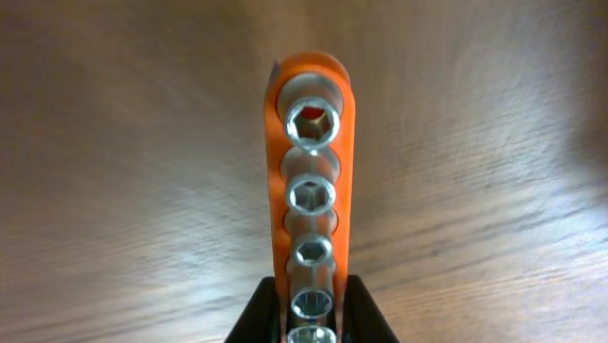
Say the depth of point <435, 68>.
Answer:
Around 87 millimetres
what is distance of point <574, 240> to the camera
Answer:
Around 114 millimetres
Check: point <483, 210> nearer than 60 millimetres to camera?
Answer:
No
